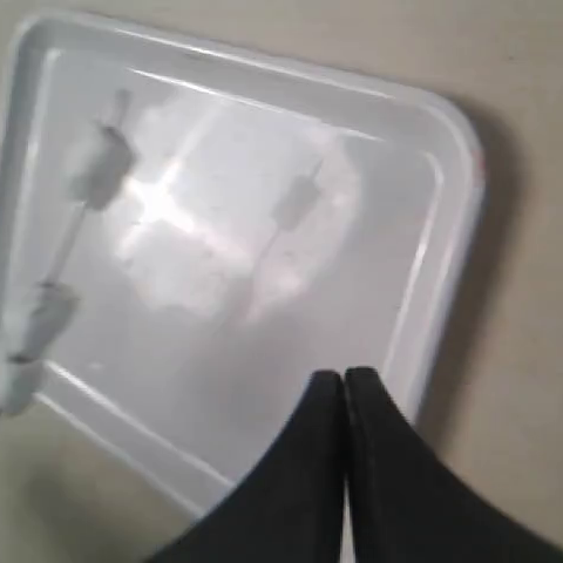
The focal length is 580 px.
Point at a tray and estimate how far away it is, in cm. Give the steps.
Location: (284, 237)
Edge pixels: (163, 489), (262, 55)
Size in the image = sqrt((262 - 163)**2 + (489 - 55)**2) = 445 px
Physical size ~ 19.7 cm
Distance from the camera = focal length * physical size / size in the image = 580 * 19.7 / 445 = 25.7 cm
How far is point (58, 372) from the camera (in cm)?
30.0
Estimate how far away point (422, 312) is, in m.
0.20
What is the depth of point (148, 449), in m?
0.27
